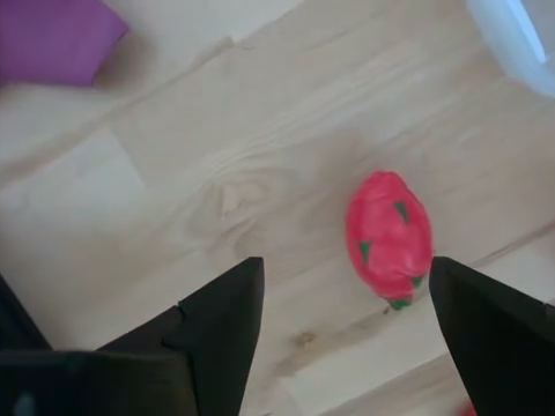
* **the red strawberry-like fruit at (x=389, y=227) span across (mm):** 48
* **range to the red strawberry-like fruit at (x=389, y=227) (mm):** 189
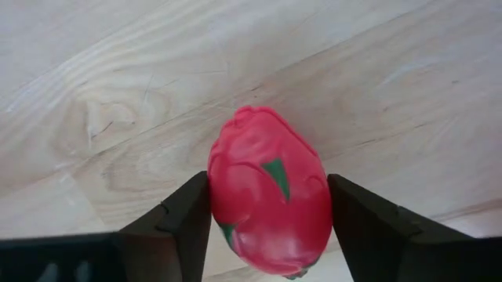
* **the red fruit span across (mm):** 56
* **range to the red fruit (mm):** 83
